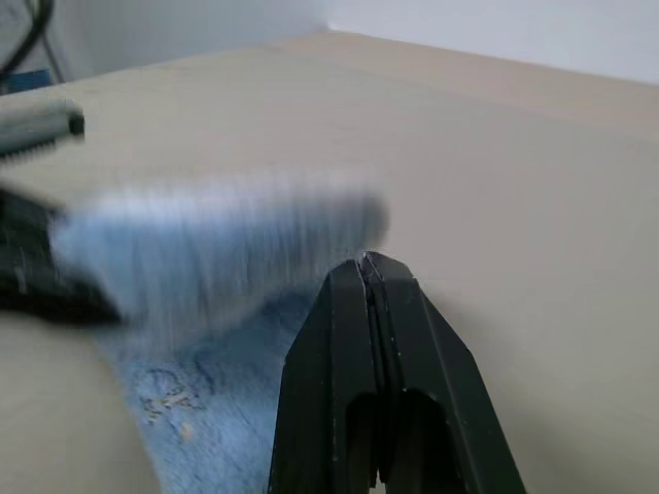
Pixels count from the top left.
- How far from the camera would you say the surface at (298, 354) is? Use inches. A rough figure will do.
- Approximately 3 inches.
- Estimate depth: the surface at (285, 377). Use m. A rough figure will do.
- I'd say 0.06 meters.
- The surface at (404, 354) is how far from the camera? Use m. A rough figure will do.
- Approximately 0.06 meters.
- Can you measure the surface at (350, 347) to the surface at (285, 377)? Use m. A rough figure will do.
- Best guess: 0.01 meters.
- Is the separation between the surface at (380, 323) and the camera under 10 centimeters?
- Yep.
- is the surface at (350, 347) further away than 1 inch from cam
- Yep.
